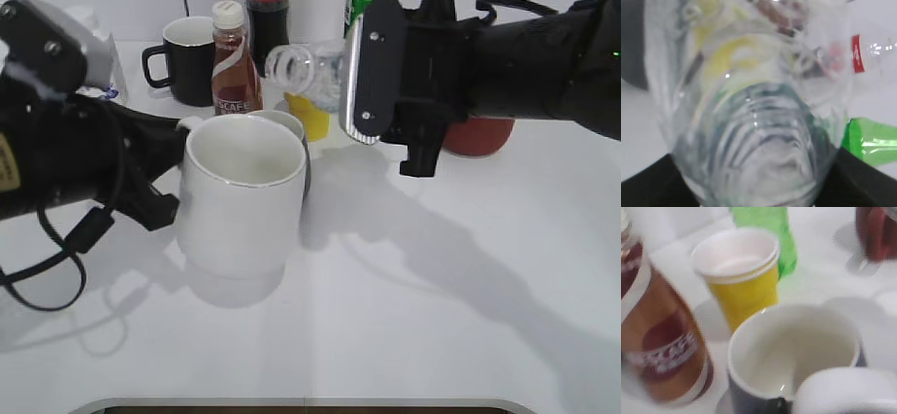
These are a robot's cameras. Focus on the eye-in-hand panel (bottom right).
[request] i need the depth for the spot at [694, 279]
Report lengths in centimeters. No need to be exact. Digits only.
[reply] 44
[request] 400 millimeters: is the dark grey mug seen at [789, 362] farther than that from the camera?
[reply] no
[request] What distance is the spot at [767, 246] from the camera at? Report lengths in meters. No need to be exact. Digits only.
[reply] 0.32
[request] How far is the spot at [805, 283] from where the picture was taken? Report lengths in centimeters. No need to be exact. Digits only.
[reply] 39
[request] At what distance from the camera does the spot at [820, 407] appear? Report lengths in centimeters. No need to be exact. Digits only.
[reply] 9
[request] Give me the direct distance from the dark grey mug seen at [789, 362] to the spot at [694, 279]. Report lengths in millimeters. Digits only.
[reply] 215
